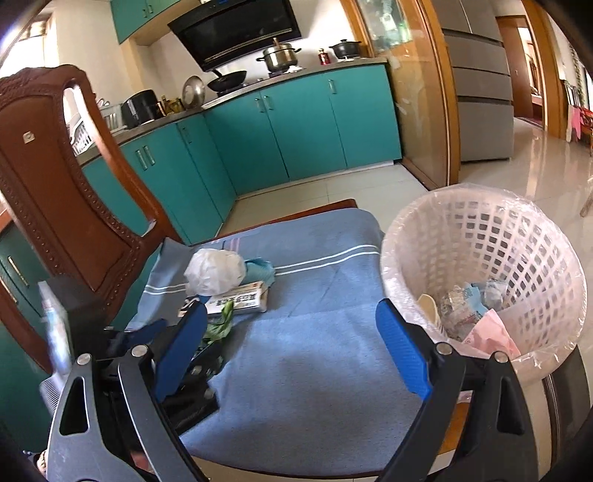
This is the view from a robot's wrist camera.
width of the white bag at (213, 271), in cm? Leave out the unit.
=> 5.8
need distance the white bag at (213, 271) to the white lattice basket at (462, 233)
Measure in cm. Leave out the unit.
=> 37.0
